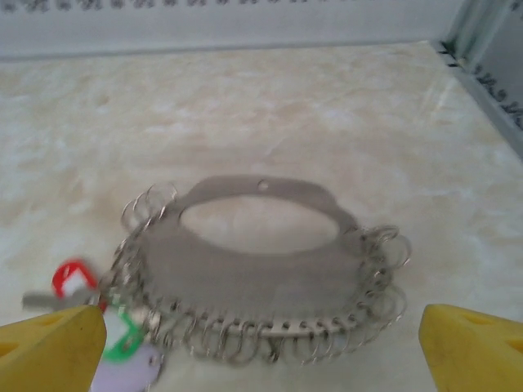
<question>If someone said the camera shows the green key tag located at column 124, row 340 on the gripper's left, would you disagree or agree?</question>
<answer>agree</answer>
<question>From the camera's view, which way, right or left, would the gripper need to slide to meet the green key tag located at column 124, row 340?</question>
<answer>left</answer>
